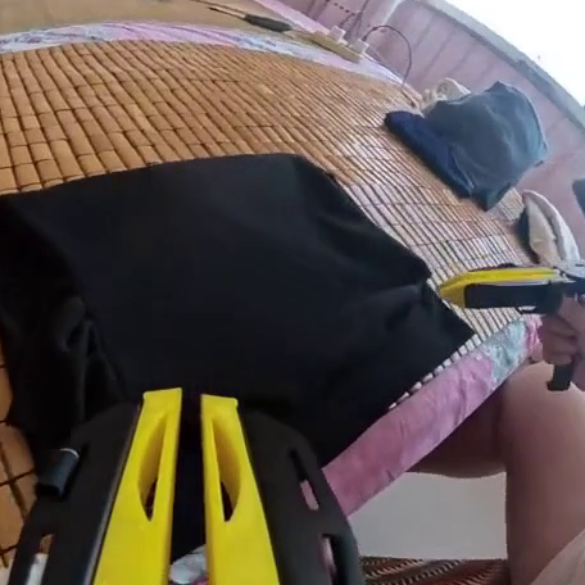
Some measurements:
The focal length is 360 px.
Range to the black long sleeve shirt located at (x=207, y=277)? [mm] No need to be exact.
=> Approx. 332 mm.
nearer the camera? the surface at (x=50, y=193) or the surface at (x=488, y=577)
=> The surface at (x=50, y=193).
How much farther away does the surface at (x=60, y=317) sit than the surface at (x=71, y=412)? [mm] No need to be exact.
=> Approx. 30 mm.
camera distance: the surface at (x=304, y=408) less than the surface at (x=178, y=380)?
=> No.
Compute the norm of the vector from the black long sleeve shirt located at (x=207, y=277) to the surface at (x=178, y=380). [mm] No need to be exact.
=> Approx. 108 mm.
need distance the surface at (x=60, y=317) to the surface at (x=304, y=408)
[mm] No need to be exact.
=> Approx. 213 mm.
